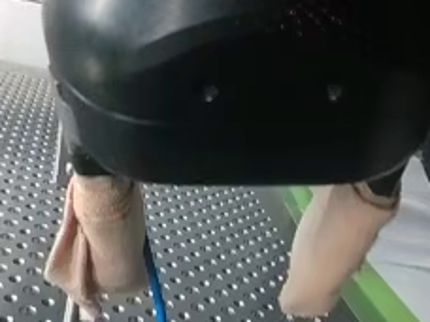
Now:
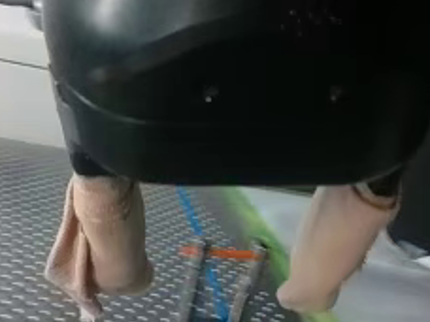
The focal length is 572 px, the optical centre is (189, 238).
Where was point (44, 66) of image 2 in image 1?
hidden
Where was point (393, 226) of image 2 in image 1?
out of view
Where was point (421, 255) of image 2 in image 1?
out of view
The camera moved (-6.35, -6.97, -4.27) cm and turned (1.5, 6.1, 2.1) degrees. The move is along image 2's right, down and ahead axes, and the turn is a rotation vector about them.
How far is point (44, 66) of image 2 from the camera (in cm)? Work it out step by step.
In image 1: hidden, so can't triangulate
Estimated depth ≈ 127.6 cm
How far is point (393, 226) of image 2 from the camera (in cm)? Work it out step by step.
In image 1: out of view, so can't triangulate
Estimated depth ≈ 93.7 cm
